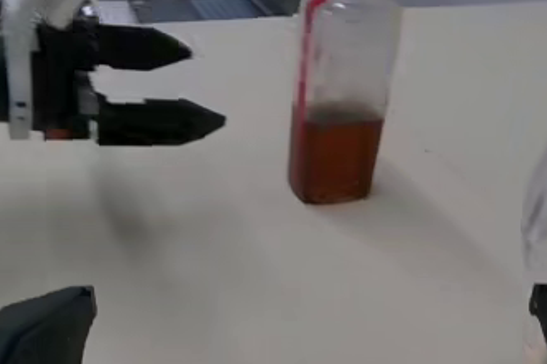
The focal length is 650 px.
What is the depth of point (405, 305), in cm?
36.0
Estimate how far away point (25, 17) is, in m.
0.307
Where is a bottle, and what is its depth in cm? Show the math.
Pixel: (351, 22)
Edges: (299, 72), (389, 79)
Span in pixels = sqrt((389 - 299)^2 + (79 - 72)^2) = 90 px
Real span ≈ 5.5 cm
Depth = focal length * real span / span in pixels = 650 * 5.5 / 90 = 39.7 cm
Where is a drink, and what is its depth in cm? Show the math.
Pixel: (336, 138)
Edges: (291, 153), (377, 153)
Span in pixels = 377 - 291 = 86 px
Real span ≈ 5.6 cm
Depth = focal length * real span / span in pixels = 650 * 5.6 / 86 = 42.3 cm
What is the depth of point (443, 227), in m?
0.419
